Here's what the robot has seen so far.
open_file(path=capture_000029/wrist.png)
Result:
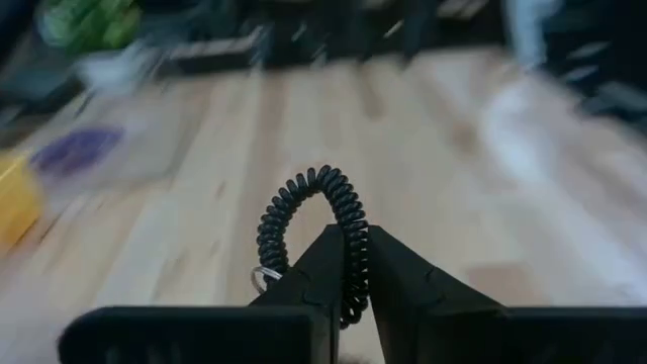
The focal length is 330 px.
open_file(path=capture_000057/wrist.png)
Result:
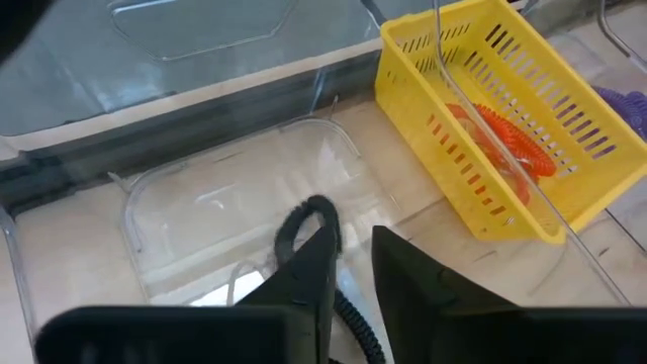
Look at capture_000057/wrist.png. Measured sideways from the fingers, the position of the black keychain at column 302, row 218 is 2.3 cm to the left.
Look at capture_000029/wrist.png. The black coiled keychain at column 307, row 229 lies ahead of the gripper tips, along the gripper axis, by 14.6 cm.
